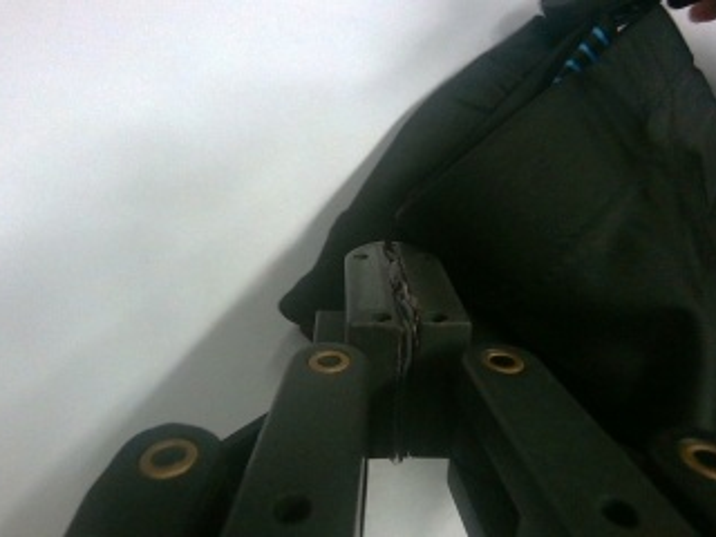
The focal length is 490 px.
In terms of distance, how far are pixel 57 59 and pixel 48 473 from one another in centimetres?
11.2

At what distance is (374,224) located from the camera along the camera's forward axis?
147 mm

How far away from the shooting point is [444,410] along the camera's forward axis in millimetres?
82

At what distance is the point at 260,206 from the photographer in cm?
14.0

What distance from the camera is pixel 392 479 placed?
0.122m

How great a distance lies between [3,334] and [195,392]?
1.72 inches

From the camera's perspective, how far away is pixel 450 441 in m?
0.082

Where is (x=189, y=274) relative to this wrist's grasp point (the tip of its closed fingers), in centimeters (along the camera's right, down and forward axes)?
(-5.0, -0.6, 1.1)

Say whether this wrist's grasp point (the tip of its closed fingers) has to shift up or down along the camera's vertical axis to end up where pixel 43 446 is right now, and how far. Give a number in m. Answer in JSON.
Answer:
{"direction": "down", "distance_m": 0.030}

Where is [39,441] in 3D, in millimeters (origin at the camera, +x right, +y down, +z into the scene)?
(-67, 36, 99)

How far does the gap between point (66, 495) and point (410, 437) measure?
0.237 feet

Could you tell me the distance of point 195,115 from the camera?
144mm

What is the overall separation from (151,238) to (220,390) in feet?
0.143

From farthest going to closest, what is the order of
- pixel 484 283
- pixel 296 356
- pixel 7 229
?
pixel 484 283 > pixel 7 229 > pixel 296 356

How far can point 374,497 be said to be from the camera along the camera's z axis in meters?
0.118

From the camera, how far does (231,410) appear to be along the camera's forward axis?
0.377 ft

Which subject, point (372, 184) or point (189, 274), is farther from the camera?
point (372, 184)

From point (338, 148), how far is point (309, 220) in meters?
0.031

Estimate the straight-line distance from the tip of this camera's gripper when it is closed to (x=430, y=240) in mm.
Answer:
31

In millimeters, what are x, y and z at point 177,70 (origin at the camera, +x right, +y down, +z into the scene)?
(-56, -61, 148)

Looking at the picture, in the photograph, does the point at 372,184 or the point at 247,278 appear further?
the point at 372,184

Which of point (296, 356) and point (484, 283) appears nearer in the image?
point (296, 356)

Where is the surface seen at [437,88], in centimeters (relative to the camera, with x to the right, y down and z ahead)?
(3.1, -7.0, 18.9)

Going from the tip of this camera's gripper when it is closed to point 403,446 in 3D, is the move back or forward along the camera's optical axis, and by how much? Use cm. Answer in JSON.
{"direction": "back", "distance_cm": 3.0}

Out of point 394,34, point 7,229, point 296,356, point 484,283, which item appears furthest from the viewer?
point 394,34

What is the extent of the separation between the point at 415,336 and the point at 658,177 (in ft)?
0.574

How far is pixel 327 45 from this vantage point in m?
0.176
